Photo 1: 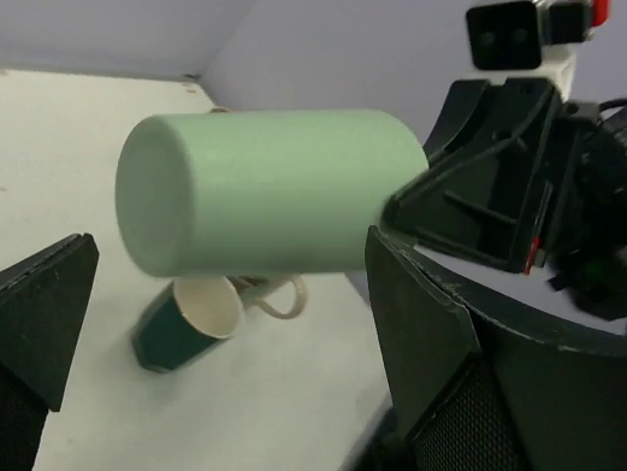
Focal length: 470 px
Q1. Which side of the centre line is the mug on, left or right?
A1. left

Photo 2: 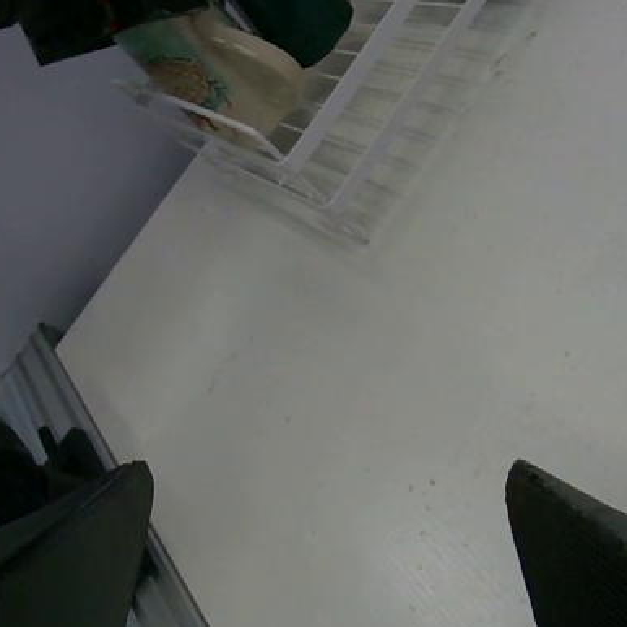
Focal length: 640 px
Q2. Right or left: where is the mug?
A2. left

